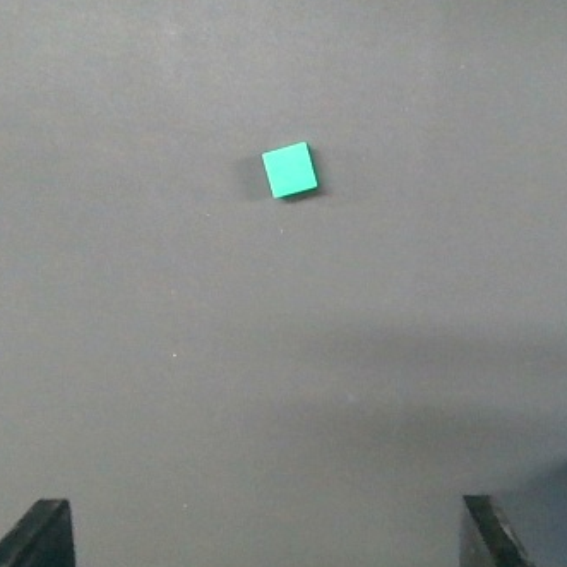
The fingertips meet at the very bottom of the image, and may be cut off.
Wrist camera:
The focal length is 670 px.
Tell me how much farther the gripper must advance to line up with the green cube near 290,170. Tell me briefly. I'd say 37.0 cm.
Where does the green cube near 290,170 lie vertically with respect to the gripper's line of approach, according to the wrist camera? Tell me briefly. Approximately 12.4 cm up.
